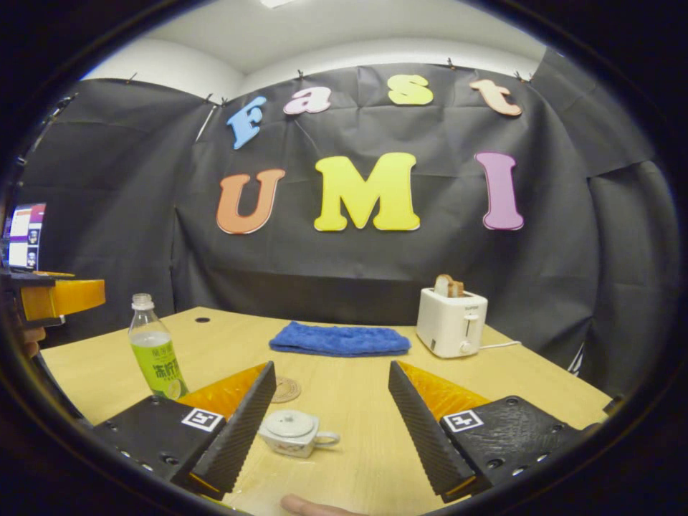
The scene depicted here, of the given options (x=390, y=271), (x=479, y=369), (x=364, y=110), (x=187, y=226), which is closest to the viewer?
(x=479, y=369)

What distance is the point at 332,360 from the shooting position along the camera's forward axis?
1.517ft

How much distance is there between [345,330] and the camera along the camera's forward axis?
0.59 metres

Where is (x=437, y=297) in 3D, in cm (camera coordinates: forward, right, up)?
(49.9, 21.9, -10.4)

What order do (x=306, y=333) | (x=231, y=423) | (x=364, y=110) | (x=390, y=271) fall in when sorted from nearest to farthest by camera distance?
1. (x=231, y=423)
2. (x=306, y=333)
3. (x=390, y=271)
4. (x=364, y=110)

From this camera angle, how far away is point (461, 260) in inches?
24.92

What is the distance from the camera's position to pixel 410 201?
2.246 ft

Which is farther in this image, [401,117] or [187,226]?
[187,226]

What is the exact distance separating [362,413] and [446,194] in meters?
0.69

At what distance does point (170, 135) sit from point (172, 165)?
0.719ft

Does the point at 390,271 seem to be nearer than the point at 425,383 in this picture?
No

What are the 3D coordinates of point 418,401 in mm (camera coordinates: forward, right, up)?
(84, 36, -76)

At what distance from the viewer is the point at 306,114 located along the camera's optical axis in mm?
814

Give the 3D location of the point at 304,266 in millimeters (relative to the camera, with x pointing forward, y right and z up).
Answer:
(750, -131, -31)

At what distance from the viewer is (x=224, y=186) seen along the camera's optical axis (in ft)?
2.83

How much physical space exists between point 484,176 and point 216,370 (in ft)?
3.07

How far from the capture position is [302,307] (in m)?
0.75

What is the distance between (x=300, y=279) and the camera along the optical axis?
74.9 cm

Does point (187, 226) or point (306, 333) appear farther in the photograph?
point (187, 226)

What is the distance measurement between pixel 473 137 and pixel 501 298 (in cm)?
63.7

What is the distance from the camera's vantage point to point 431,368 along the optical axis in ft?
1.33

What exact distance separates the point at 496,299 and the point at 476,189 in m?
0.40

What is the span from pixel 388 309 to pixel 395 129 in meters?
0.73
